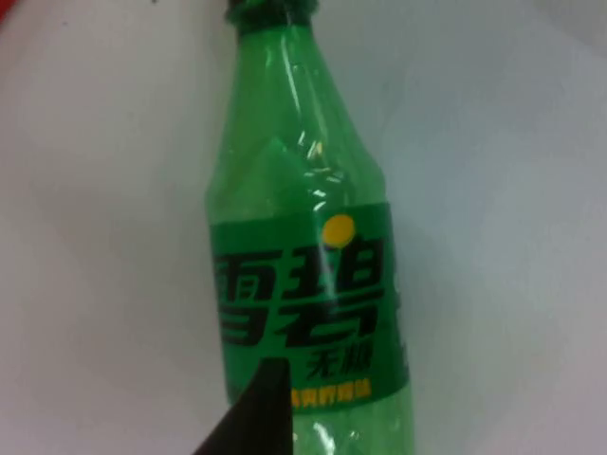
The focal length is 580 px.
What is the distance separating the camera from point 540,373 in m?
0.234

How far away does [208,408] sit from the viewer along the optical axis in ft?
0.752

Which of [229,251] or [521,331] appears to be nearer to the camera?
[229,251]

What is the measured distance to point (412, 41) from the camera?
0.229 metres

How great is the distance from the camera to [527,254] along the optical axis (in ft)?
0.763

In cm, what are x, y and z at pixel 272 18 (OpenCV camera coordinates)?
(-1.1, -7.1, 18.9)

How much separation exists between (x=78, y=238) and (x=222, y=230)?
7.6cm

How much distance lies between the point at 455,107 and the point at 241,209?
0.339 feet

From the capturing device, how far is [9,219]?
226mm

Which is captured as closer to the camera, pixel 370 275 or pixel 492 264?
pixel 370 275

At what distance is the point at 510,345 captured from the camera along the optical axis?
23.3cm

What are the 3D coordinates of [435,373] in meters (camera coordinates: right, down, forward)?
(0.051, 0.054, 0.232)

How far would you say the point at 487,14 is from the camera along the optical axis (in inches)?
9.06

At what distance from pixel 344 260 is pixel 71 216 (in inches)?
4.56

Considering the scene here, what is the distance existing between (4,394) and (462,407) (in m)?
0.178

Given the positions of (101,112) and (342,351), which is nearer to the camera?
(342,351)

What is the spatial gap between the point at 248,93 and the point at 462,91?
91mm

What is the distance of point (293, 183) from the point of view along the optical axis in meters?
0.177

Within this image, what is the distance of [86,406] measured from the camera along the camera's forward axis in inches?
8.95

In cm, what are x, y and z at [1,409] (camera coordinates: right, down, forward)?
(-11.8, 6.6, 22.6)

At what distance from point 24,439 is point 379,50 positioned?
0.671 ft
